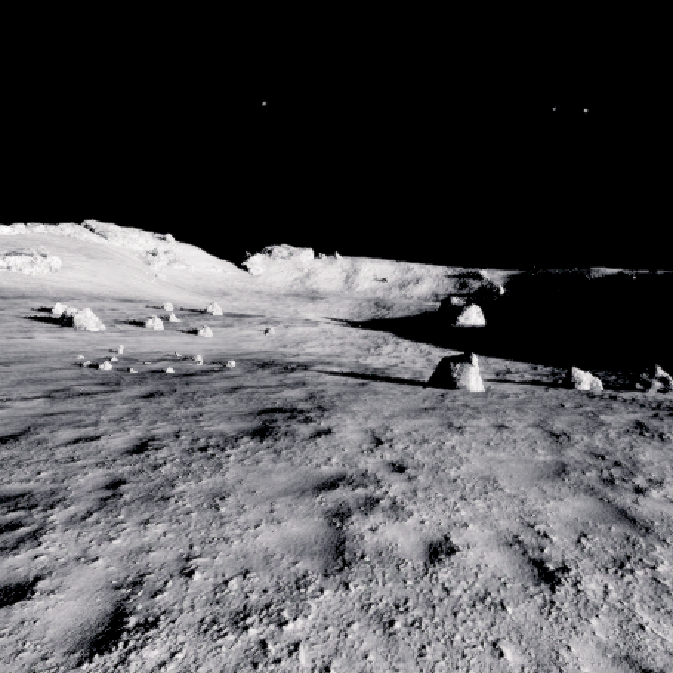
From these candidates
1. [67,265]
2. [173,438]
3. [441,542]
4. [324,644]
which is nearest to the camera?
[324,644]

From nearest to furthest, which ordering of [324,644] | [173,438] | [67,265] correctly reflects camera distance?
[324,644] < [173,438] < [67,265]

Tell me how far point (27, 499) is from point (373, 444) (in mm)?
5320

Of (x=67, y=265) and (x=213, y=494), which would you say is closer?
(x=213, y=494)

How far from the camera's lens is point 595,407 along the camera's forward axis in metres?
13.9

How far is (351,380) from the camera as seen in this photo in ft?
53.9

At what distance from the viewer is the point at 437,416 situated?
36.8 ft

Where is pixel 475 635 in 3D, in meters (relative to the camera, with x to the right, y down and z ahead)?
(1.14, 2.45, 4.04)

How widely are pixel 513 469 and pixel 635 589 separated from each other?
3.12m

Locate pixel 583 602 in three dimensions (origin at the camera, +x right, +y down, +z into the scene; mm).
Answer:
(2313, 2492, 4633)

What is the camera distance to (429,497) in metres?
6.65

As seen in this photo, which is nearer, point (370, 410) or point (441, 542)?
point (441, 542)

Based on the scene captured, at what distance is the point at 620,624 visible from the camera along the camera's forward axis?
437cm

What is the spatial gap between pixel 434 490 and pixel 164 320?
32.4m

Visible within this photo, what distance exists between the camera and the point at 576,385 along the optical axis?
1895 cm

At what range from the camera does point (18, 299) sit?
38.3 meters

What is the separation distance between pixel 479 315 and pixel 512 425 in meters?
32.5

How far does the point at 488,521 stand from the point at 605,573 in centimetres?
132

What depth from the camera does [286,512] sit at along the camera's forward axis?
582cm

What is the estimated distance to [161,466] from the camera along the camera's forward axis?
6900 mm

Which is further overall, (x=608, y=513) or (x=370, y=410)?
(x=370, y=410)

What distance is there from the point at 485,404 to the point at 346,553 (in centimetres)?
911

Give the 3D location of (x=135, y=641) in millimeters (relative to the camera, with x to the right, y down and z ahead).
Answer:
(-1495, 2257, 3599)
